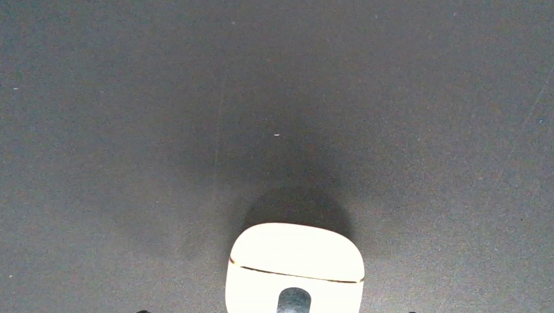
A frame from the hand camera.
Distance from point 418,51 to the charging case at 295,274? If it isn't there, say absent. around 4.0 inches
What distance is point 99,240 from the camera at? around 5.2 inches
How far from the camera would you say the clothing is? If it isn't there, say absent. absent
